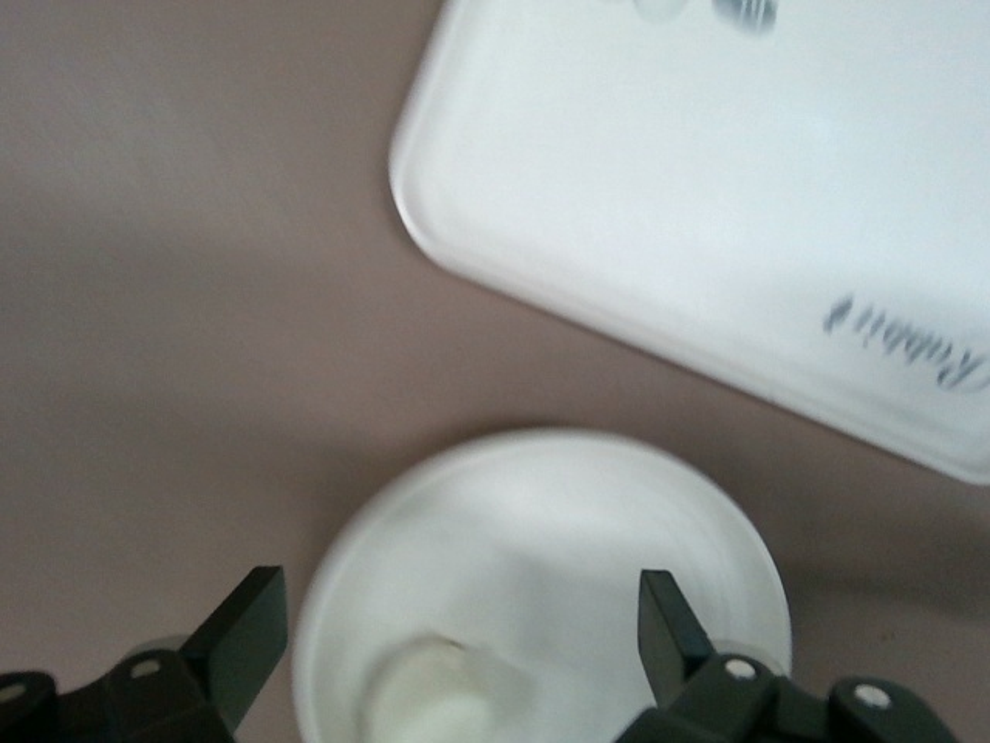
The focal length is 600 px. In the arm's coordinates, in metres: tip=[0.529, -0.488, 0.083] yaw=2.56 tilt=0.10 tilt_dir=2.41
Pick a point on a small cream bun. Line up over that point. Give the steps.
Small cream bun: pixel (432, 695)
Where the gripper would land: (455, 516)
Gap right in the image ≈ -0.012 m
Gap up in the image ≈ -0.071 m
Image right, in the arm's axes = (cos(yaw), sin(yaw)) = (cos(2.56), sin(2.56)) = (-0.836, 0.549)
Image up, in the arm's axes = (-sin(yaw), cos(yaw)) = (-0.549, -0.836)
Move = gap right × image right + gap up × image up = -0.012 × (-0.836, 0.549) + (-0.071) × (-0.549, -0.836) = (0.049, 0.053) m
New position = tip + move = (0.529, -0.488) + (0.049, 0.053) = (0.578, -0.435) m
Length of the move = √(0.049² + 0.053²) = 0.072 m
Lined up already (within 0.02 m)? 0.072 ≥ 0.02, so no
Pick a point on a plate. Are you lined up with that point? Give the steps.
Plate: pixel (619, 497)
Where the gripper would land: (455, 516)
Gap right in the image ≈ 0.065 m
Gap up in the image ≈ 0.005 m
Image right, in the arm's axes = (cos(yaw), sin(yaw)) = (cos(2.56), sin(2.56)) = (-0.836, 0.549)
Image up, in the arm's axes = (-sin(yaw), cos(yaw)) = (-0.549, -0.836)
Move = gap right × image right + gap up × image up = 0.065 × (-0.836, 0.549) + 0.005 × (-0.549, -0.836) = (-0.057, 0.032) m
New position = tip + move = (0.529, -0.488) + (-0.057, 0.032) = (0.472, -0.456) m
Length of the move = √((-0.057)² + 0.032²) = 0.065 m
Lined up (within 0.02 m)? 0.065 ≥ 0.02, so no
